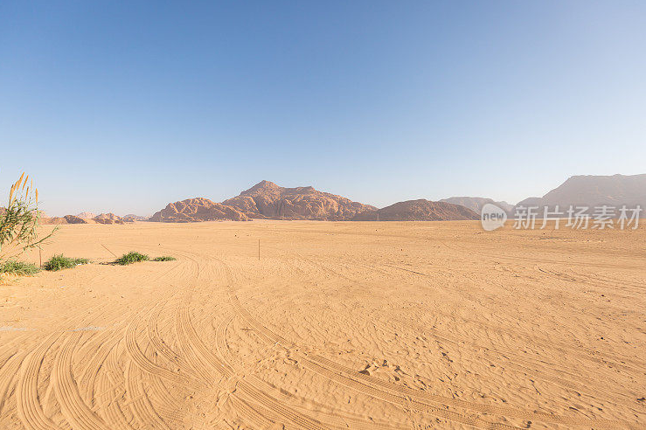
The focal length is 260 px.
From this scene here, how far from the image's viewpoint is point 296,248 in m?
19.1

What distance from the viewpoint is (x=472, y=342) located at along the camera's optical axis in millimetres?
5253

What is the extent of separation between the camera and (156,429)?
3028 millimetres

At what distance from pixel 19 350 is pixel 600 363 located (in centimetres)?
1019

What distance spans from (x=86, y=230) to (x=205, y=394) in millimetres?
45496

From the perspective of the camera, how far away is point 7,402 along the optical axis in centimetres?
336

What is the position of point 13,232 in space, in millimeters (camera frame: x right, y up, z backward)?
(-9200, -568, -7860)

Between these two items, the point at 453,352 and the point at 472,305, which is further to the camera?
the point at 472,305

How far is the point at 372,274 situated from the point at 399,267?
2.04 meters

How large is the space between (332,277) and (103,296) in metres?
7.28

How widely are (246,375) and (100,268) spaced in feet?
34.8

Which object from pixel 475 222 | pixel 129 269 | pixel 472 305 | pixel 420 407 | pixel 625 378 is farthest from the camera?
pixel 475 222

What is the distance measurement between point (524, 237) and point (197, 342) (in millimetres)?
27688

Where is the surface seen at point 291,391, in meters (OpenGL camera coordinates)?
(-0.45, -2.55, -3.71)

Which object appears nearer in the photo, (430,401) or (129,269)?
(430,401)

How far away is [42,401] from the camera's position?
3.41 meters

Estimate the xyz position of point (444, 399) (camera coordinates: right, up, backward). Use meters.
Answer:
(1.68, -2.57, -3.56)

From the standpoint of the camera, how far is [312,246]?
2001 cm

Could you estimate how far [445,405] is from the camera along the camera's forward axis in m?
3.46

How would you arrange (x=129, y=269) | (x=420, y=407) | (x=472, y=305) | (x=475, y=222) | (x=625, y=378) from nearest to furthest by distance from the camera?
(x=420, y=407), (x=625, y=378), (x=472, y=305), (x=129, y=269), (x=475, y=222)

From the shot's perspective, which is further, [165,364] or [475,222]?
[475,222]

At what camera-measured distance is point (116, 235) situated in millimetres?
29693

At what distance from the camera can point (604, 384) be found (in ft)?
13.0
